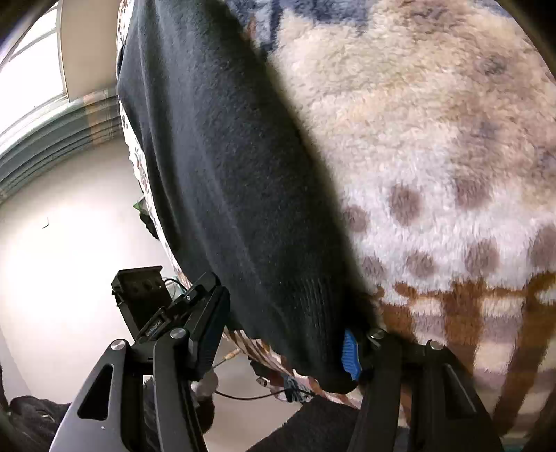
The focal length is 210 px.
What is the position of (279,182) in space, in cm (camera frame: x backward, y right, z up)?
(-9.8, 0.0, 2.4)

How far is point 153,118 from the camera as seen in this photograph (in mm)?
168

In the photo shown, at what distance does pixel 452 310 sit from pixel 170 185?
25.1 centimetres

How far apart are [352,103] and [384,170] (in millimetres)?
30

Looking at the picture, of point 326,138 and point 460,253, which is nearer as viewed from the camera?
point 460,253

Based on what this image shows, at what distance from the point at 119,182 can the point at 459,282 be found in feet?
7.741

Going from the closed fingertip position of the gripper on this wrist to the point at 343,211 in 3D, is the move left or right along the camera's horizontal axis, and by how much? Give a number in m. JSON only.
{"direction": "right", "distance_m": 0.030}

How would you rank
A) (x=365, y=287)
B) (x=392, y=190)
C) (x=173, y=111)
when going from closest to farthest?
(x=392, y=190)
(x=365, y=287)
(x=173, y=111)

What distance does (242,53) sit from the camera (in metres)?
0.087

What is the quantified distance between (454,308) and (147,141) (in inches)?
12.56

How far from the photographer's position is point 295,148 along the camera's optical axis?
0.097 meters

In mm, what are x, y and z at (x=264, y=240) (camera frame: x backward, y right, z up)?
(-115, -8, -4)

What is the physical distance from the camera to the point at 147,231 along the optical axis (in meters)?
1.777

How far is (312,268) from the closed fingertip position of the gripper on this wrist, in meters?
0.034

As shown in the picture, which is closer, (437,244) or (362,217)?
(437,244)

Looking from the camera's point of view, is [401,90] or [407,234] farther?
[407,234]

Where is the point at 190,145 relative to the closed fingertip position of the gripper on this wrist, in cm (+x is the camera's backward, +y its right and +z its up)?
(-1.8, -7.1, 10.6)

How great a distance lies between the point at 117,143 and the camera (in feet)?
5.371

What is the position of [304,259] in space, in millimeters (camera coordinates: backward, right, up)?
(-106, 13, -13)

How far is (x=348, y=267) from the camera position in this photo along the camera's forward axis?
112 mm

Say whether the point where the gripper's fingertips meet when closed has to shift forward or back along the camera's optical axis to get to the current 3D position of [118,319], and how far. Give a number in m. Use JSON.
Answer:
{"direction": "forward", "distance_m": 1.274}

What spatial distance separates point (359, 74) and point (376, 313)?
120 mm

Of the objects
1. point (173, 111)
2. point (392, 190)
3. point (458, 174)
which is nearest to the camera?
point (458, 174)

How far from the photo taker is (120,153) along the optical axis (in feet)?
5.436

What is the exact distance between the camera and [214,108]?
101 millimetres

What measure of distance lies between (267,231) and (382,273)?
63mm

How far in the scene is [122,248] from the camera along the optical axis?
1.596m
